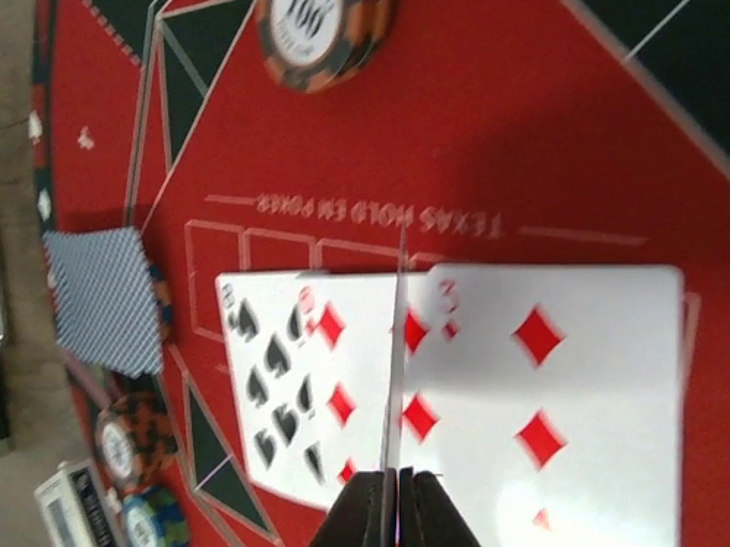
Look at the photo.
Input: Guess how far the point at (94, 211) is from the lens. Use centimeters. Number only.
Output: 28.4
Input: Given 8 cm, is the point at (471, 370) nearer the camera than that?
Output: No.
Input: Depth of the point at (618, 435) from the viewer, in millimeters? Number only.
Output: 127
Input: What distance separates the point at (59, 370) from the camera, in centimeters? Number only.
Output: 35.8
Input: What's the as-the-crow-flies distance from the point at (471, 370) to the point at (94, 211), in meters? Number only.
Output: 0.216
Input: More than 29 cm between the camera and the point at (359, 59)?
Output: No.
